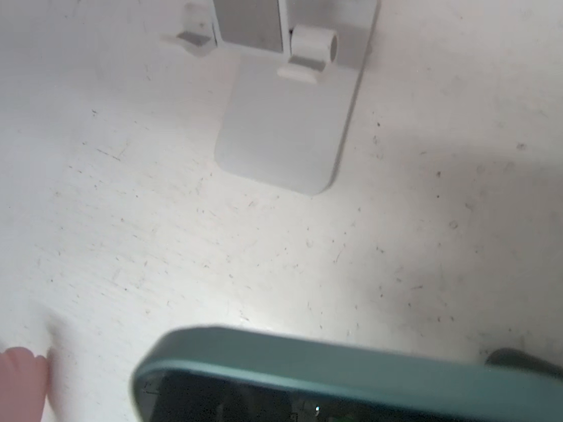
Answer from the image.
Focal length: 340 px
[request] For point (12,83) and point (518,36), whose distance to the camera is larger?
[reply] point (12,83)
[request] How far does the camera sit from point (14,20) in m?
[reply] 0.269
[request] I'm wondering how far point (481,4) is from point (14,20). In m, please.
[reply] 0.295
[request] Answer this for the image: point (313,177) closer to the camera than point (69,20)? Reply YES or NO.
[reply] YES
[request] Say the depth of point (481,4). In m, please.
[reply] 0.161
